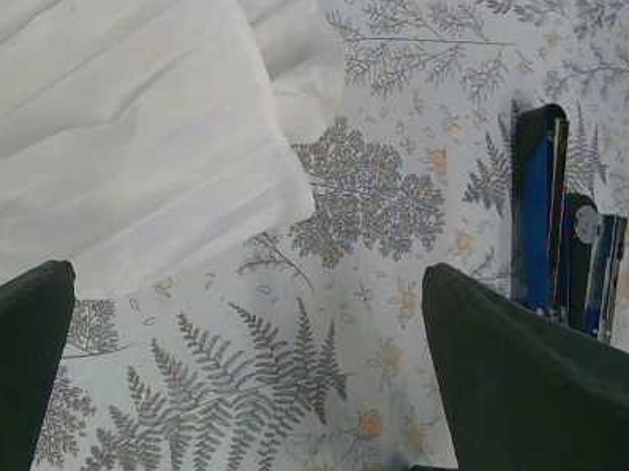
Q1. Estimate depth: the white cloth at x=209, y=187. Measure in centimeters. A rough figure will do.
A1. 30

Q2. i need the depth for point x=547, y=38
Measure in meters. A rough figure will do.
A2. 0.47

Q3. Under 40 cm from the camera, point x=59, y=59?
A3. Yep

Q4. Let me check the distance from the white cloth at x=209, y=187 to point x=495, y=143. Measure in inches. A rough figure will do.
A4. 9

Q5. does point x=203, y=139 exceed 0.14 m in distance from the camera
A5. Yep

